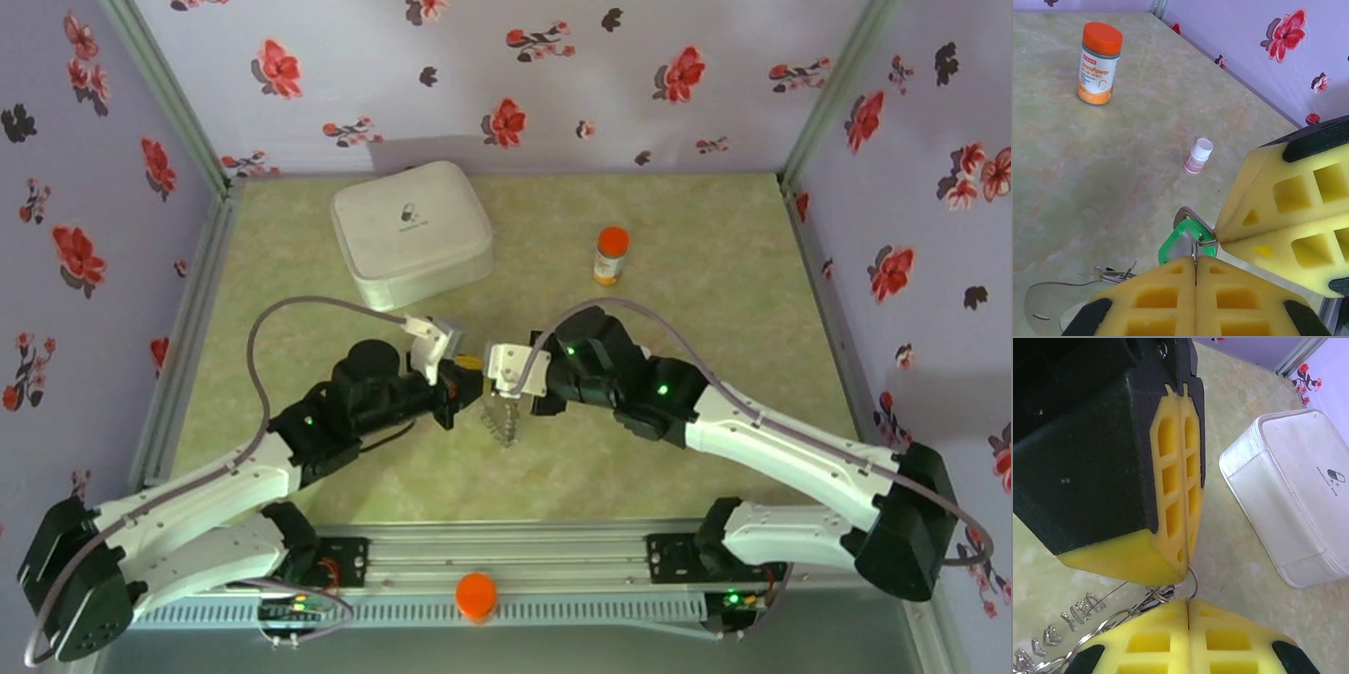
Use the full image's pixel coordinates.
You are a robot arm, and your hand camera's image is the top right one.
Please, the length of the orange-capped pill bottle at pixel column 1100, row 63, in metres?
0.115
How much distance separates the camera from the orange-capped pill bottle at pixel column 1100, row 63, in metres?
0.376
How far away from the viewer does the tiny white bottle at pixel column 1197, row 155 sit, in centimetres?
39.4
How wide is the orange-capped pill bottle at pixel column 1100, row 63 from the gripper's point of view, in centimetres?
4.9
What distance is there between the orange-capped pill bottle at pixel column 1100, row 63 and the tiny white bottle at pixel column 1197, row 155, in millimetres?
184
